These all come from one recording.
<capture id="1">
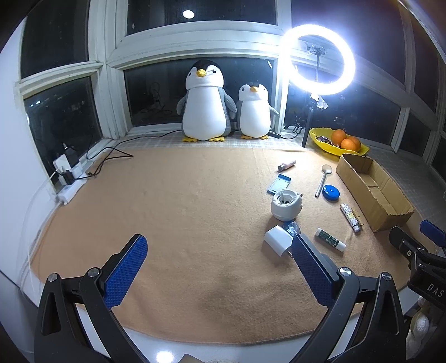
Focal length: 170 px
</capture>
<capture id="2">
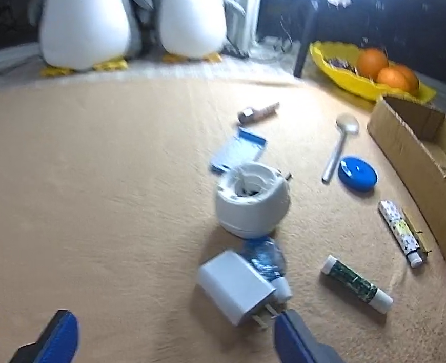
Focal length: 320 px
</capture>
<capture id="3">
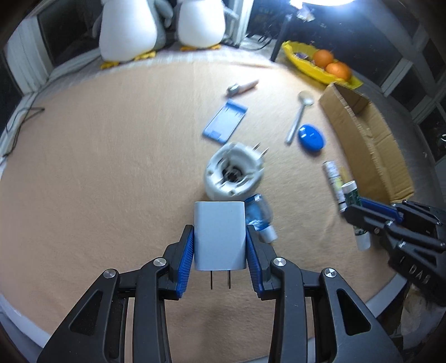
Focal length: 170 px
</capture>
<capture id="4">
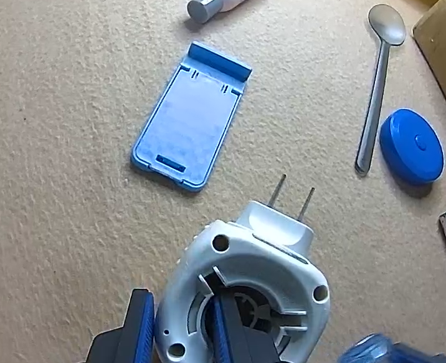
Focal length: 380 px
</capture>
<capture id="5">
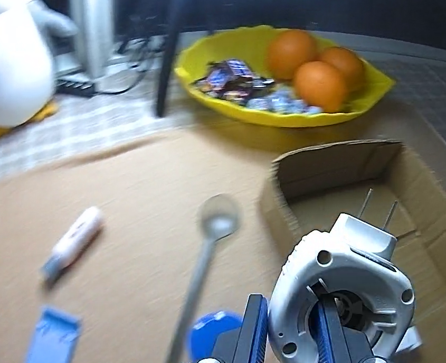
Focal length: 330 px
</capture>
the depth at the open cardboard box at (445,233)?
~26.6 centimeters

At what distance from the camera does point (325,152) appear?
~28.4 centimeters

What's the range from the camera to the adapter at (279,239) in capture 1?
~25.9 centimeters

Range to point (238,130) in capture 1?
~61.9 centimeters

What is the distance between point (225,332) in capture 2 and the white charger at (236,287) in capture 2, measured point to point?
~3.4 centimeters

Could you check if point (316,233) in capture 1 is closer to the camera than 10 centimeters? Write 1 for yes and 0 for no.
0

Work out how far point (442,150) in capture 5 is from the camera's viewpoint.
~41.2 centimeters

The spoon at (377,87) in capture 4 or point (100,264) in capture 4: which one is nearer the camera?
Point (100,264) in capture 4

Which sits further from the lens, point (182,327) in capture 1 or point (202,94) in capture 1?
Point (202,94) in capture 1

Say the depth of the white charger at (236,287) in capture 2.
~20.4 centimeters

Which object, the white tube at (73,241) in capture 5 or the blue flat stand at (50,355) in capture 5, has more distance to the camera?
The white tube

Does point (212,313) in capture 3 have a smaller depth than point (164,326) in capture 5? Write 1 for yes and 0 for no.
1

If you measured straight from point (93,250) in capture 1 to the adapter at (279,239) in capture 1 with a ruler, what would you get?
~34.6 centimeters

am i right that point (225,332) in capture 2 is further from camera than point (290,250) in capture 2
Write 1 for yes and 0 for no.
0

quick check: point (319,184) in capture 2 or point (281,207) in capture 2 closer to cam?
Point (281,207) in capture 2

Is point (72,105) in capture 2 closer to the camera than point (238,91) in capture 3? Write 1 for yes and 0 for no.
0

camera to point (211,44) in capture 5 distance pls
~41.8 centimeters

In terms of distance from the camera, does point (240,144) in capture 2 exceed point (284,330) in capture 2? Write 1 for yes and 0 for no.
1

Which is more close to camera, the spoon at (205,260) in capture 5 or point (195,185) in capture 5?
The spoon at (205,260) in capture 5

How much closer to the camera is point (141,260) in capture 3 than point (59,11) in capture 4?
2.8 centimeters

